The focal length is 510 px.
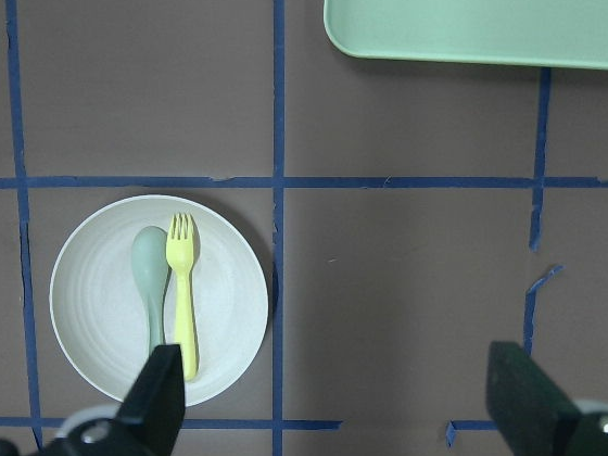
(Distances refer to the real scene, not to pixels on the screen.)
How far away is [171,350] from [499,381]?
0.293ft

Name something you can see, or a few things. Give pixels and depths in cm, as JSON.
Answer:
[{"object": "plate", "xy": [93, 301], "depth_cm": 47.5}]

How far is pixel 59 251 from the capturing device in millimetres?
475

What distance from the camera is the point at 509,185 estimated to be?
46.7 centimetres

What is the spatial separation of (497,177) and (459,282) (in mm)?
103

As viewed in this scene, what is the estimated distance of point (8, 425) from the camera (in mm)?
496

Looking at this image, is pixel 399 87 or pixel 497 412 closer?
pixel 497 412

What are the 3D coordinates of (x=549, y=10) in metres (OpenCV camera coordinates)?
(0.215, -0.190, 0.447)

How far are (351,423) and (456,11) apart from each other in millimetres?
394

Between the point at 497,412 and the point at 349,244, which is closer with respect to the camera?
the point at 497,412

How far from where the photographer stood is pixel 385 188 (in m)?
0.468

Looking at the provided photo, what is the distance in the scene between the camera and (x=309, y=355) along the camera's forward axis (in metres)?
0.487

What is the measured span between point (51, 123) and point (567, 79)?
466mm

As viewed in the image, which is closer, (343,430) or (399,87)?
(399,87)

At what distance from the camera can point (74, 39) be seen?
17.77 inches

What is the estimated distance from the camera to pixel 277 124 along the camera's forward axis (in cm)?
46.1

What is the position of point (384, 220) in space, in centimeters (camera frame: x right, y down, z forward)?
(7.5, -0.6, 47.1)

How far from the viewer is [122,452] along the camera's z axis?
0.093 meters
